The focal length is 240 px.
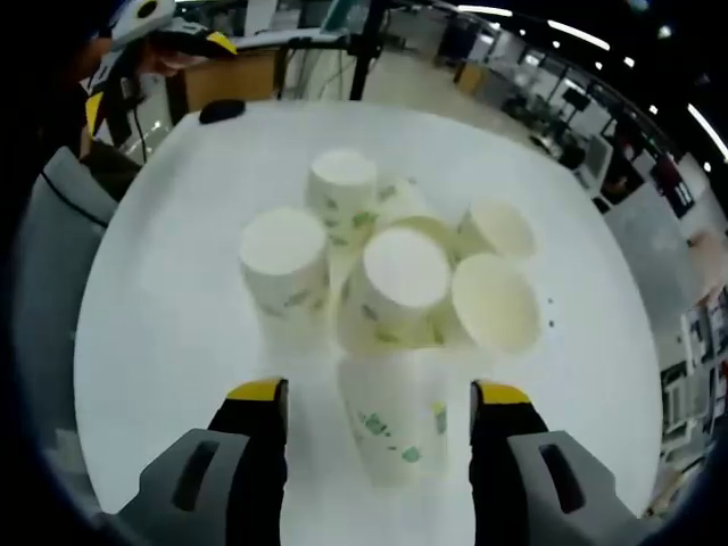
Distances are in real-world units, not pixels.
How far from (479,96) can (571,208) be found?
4.802 metres

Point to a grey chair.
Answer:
(52, 229)

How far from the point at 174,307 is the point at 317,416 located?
156mm

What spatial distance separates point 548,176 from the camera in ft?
1.616

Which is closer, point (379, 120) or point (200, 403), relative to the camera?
point (200, 403)

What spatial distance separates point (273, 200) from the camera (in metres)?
0.238

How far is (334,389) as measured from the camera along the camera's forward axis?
0.541ft

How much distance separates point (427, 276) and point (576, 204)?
66.0cm

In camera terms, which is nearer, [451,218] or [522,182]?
[451,218]

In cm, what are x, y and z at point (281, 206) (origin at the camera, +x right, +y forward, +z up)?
(-10.0, 23.6, 7.5)

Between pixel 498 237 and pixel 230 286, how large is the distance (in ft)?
0.733

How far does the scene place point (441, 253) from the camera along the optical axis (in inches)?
5.58

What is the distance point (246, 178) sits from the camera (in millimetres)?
247

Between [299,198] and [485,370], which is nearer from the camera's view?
[485,370]

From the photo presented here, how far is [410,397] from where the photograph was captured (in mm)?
113

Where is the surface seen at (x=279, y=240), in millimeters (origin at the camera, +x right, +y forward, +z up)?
(-53, 123, 20)

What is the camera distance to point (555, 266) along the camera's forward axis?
0.300 metres

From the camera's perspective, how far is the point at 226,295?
0.178 metres
